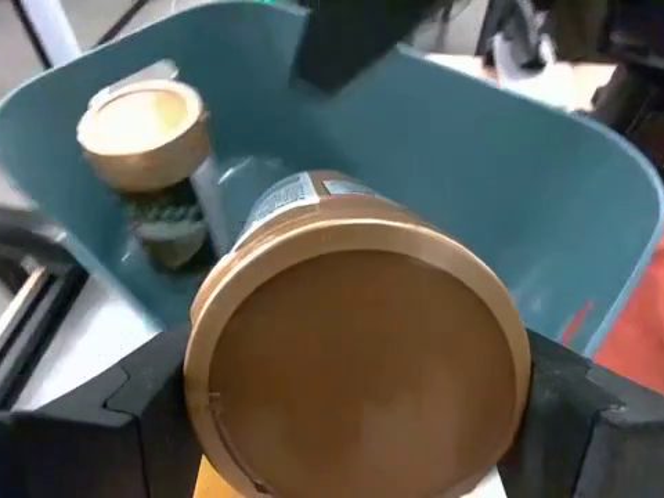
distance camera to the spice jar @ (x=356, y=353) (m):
0.078
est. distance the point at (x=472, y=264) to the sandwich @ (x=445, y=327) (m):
not visible
